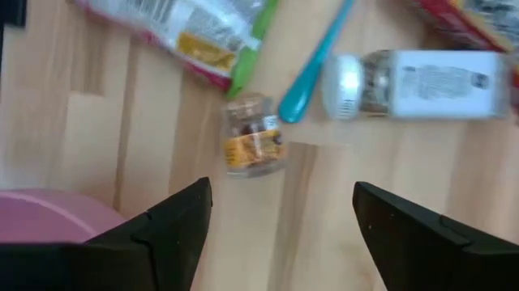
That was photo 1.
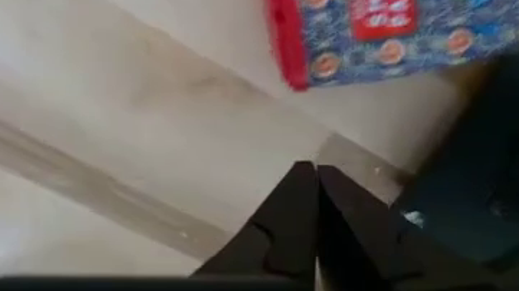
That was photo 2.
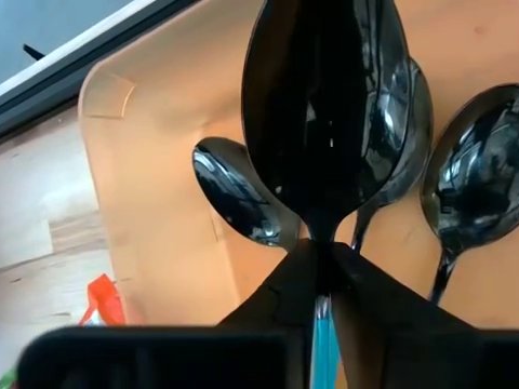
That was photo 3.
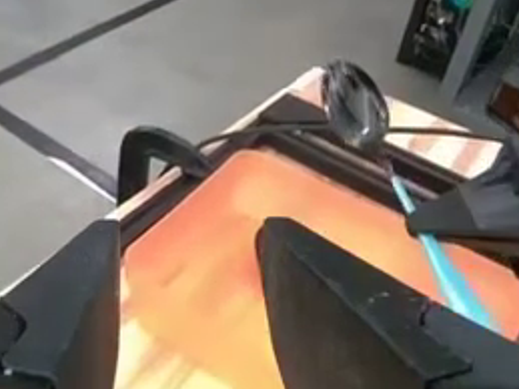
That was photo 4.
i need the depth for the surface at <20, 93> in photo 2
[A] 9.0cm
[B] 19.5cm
B

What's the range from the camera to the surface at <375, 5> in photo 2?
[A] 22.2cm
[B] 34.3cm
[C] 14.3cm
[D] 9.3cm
C

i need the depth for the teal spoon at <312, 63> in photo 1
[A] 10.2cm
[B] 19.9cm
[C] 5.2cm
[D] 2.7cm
B

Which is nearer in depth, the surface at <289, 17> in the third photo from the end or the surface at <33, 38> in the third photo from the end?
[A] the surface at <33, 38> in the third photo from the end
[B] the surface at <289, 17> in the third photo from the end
B

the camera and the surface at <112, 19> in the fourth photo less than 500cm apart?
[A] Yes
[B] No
A

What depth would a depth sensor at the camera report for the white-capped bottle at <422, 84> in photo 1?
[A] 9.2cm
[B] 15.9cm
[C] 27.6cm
B

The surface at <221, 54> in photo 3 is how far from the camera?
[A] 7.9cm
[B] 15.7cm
B

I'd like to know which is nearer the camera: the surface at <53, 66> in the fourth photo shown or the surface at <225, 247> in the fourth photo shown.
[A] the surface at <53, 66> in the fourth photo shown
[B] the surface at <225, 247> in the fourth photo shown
B

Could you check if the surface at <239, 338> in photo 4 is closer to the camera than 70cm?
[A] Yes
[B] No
A

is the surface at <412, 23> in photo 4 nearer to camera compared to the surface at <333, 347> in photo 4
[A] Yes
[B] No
B

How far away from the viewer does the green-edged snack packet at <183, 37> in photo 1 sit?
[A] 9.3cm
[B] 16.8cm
B

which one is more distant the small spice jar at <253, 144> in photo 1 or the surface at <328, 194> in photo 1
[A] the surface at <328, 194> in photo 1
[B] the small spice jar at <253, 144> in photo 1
A

